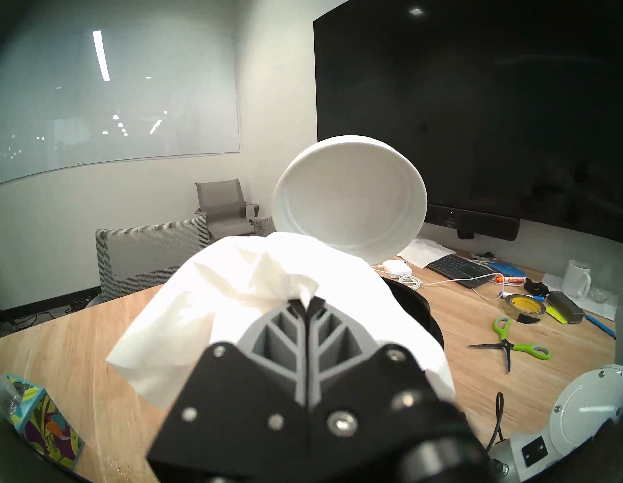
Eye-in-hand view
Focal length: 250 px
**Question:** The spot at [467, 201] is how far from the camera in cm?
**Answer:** About 82.8 cm from the camera.

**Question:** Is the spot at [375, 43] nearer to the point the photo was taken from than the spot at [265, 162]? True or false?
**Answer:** true

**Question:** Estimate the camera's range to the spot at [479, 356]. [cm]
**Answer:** Looks like 46.7 cm.

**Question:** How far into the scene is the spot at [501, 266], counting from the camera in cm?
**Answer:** Close to 81.8 cm.

